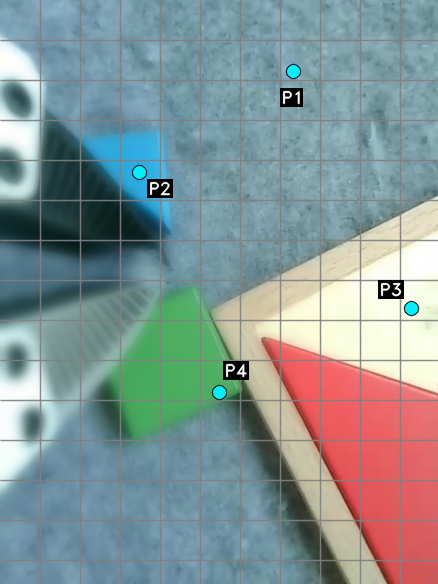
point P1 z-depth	15.0 cm
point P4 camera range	12.0 cm
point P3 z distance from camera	13.3 cm
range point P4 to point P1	11.6 cm
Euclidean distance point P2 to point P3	9.7 cm
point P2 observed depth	13.0 cm
